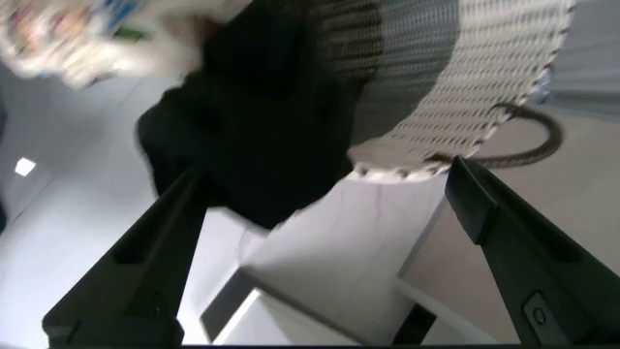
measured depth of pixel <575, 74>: 123 cm
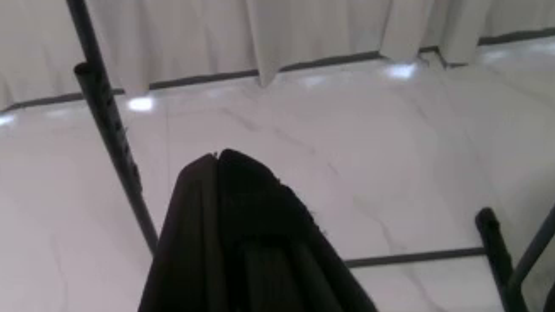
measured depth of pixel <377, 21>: 169 cm
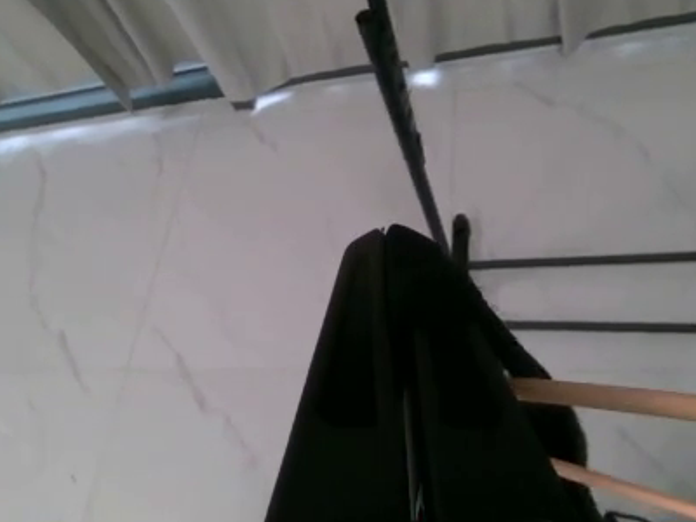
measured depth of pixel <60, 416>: 138 cm
